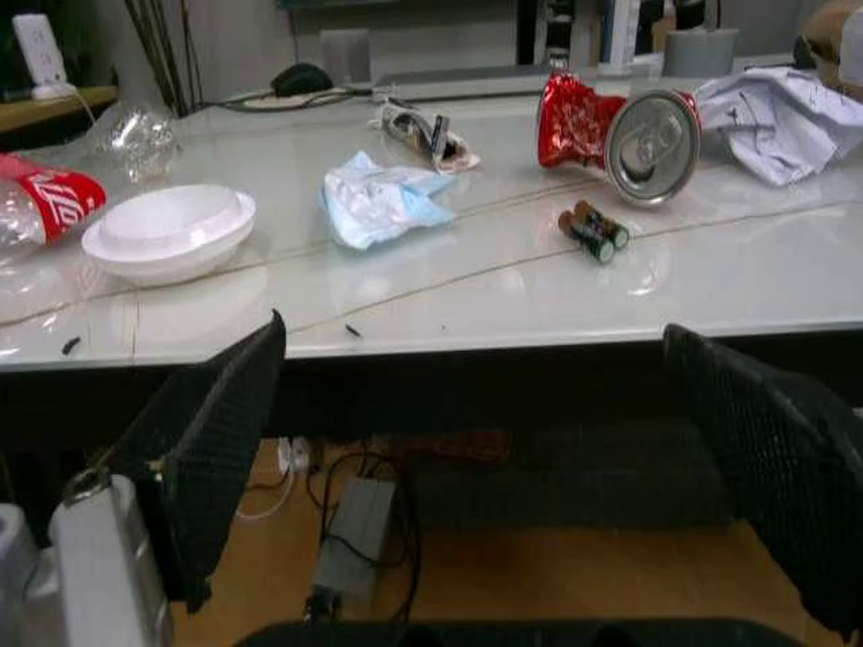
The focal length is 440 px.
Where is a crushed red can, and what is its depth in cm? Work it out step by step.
Pixel: (642, 138)
Edges: (538, 128), (697, 155)
Size in the image = sqrt((697 - 538)^2 + (155 - 128)^2) = 161 px
Real size ≈ 10.9 cm
Distance = focal length * real size / size in the image = 440 * 10.9 / 161 = 29.8 cm
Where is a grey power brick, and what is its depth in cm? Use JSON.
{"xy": [360, 522], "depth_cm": 104.8}
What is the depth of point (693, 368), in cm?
10.9
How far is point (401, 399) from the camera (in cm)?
19.7
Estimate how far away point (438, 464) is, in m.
1.072
